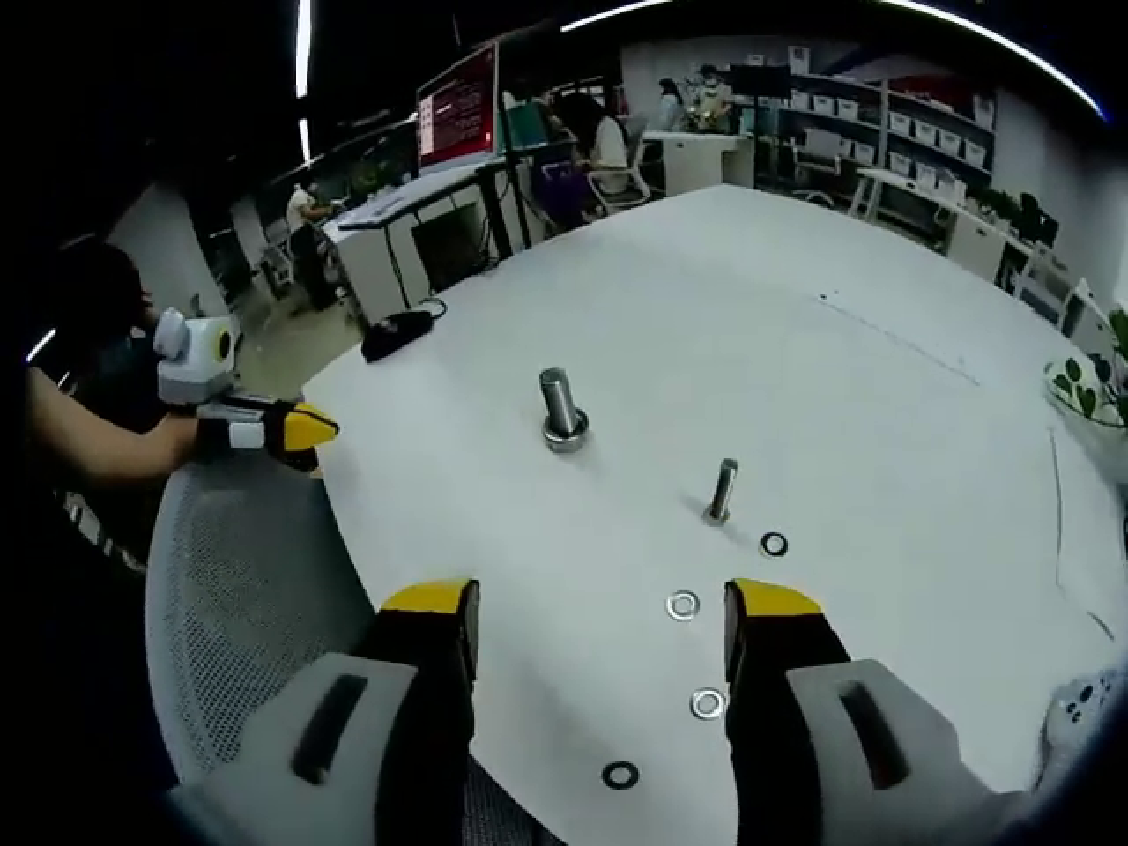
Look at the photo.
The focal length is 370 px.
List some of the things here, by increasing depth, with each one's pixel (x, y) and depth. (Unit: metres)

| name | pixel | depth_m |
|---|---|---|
| silver metal washer | [707, 704] | 0.146 |
| silver metal washer | [681, 605] | 0.190 |
| large silver bolt | [716, 513] | 0.219 |
| large silver bolt | [564, 427] | 0.274 |
| white chair | [638, 192] | 1.879 |
| white chair | [820, 150] | 2.742 |

